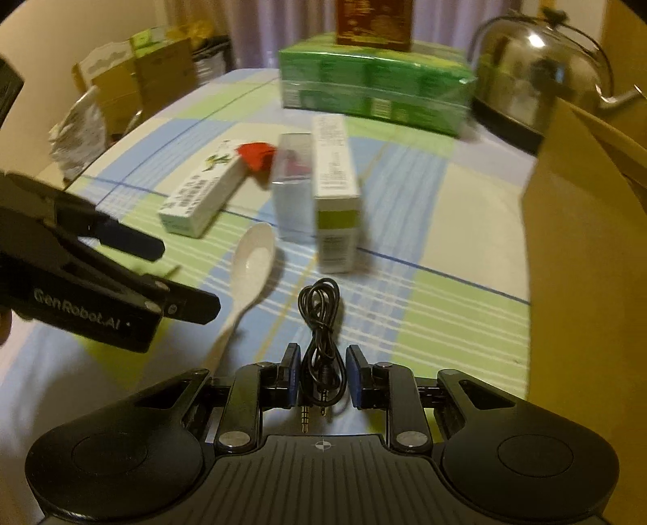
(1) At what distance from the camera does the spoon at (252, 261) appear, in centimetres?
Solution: I'd say 22.2 cm.
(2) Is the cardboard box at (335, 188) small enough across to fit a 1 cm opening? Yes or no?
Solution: No
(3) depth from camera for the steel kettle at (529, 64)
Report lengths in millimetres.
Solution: Roughly 264 mm.
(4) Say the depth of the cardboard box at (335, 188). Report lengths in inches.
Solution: Estimated at 6.6 in.
